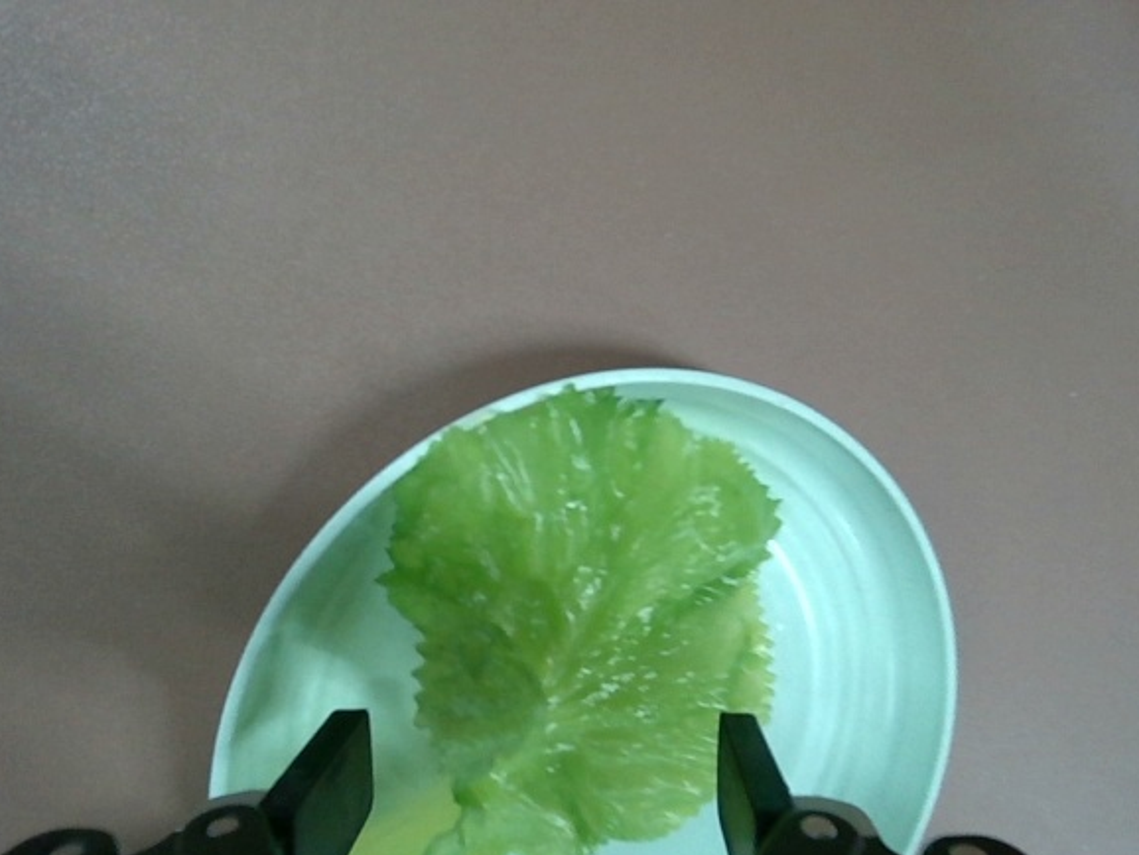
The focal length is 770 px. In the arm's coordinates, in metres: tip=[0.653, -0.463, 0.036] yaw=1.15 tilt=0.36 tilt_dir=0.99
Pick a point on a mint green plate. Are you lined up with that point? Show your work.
Mint green plate: at (858, 733)
Going straight down, the gripper lands at: (532, 750)
Gap right in the picture ≈ 0.106 m
Gap up in the picture ≈ -0.025 m (measured parallel to the ground, though from here the point appears above the landing spot)
Picture right, in the arm's axes = (cos(yaw), sin(yaw)) = (cos(1.15), sin(1.15)) = (0.408, 0.913)
Picture up, in the arm's axes = (-sin(yaw), cos(yaw)) = (-0.913, 0.408)
Move = gap right × picture right + gap up × picture up = 0.106 × (0.408, 0.913) + (-0.025) × (-0.913, 0.408) = (0.066, 0.087) m
Goal = tip + move = (0.653, -0.463) + (0.066, 0.087) = (0.719, -0.376) m
Distance to move = √(0.066² + 0.087²) = 0.109 m
Lined up (within 0.02 m)? 0.109 ≥ 0.02, so no
